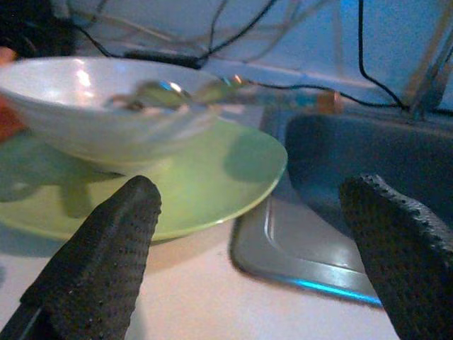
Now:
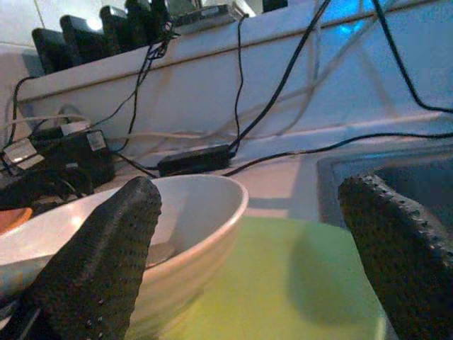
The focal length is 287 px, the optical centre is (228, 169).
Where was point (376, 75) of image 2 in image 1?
[341, 35]
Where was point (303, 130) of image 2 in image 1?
[266, 65]
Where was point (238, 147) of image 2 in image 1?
[205, 62]
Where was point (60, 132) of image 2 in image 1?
out of view
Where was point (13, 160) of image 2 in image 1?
out of view
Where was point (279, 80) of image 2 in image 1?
[260, 9]
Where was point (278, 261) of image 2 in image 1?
[222, 148]
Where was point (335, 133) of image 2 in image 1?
[292, 76]
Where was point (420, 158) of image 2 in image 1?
[346, 115]
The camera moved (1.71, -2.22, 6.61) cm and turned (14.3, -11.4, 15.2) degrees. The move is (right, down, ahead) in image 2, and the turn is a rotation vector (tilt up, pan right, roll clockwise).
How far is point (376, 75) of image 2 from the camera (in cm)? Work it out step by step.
In image 1: (341, 35)
Lens distortion: small
With the camera's turn undone = (341, 35) rotated by (-14.3, 11.4, -15.2) degrees = (367, 75)
Disparity in x = 367 - 376 = -9 px, too small to triangulate
Estimated depth ≈ 43.3 cm
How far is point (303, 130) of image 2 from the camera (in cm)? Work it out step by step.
In image 1: (266, 65)
Lens distortion: small
With the camera's turn undone = (266, 65) rotated by (-14.3, 11.4, -15.2) degrees = (303, 124)
Disparity in y = 124 - 130 = -6 px, too small to triangulate
Estimated depth ≈ 50.1 cm
